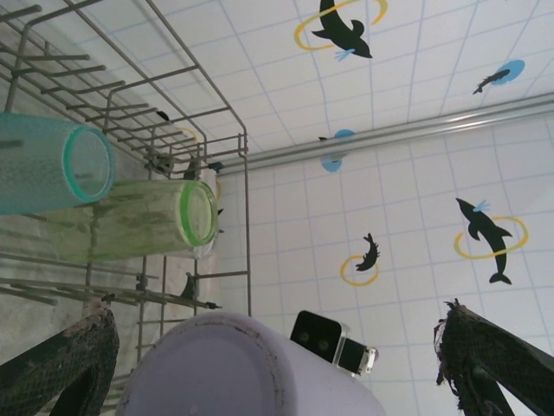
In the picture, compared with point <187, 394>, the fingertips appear higher.
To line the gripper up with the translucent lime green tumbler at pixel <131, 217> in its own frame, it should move 12.8 cm to the left and 6.9 cm down.
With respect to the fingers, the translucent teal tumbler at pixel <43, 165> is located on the left.
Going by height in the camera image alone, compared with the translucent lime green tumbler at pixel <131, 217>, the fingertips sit lower.
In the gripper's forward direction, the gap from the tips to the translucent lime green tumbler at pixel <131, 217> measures 18.8 cm.
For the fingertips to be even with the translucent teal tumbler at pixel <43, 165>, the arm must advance 13.2 cm.
